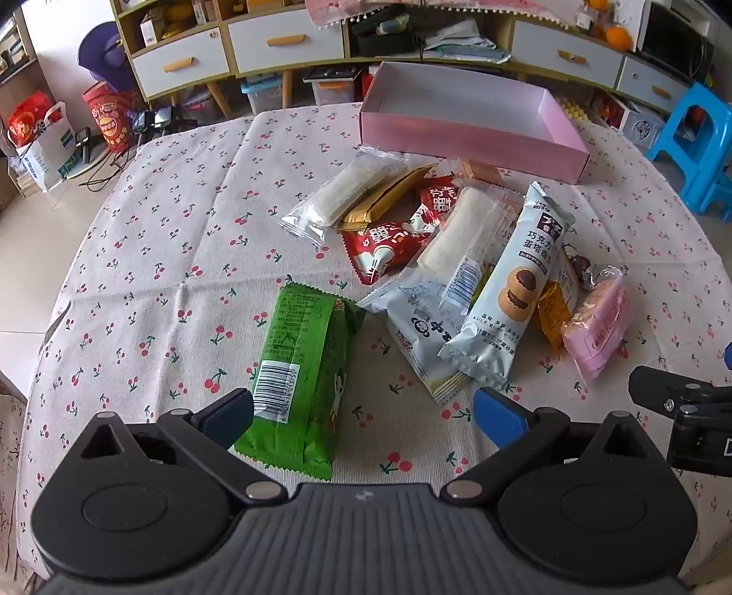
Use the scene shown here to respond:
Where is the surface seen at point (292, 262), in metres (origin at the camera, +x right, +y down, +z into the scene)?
(-0.054, -0.037, 0.260)

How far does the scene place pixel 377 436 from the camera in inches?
7.41

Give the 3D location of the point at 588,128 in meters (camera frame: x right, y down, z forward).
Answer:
(0.351, -0.282, 0.384)

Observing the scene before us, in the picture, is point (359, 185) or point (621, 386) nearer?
point (621, 386)

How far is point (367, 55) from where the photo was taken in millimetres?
870

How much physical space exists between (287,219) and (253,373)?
0.456 feet

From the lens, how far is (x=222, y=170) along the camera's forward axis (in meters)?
0.341

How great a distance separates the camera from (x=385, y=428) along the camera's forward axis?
7.51 inches

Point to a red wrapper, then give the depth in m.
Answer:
(394,234), 0.233 m

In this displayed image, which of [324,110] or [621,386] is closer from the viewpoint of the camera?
[621,386]

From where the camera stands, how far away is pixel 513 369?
0.209 metres

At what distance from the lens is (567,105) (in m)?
1.020

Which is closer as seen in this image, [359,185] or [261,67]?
[359,185]

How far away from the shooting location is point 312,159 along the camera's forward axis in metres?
0.336

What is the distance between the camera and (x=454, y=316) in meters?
0.204

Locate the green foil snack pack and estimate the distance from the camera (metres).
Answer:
(302, 375), 0.167 metres

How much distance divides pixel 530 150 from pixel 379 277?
22.7 centimetres

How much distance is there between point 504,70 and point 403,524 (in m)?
1.287

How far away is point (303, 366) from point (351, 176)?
0.185 meters
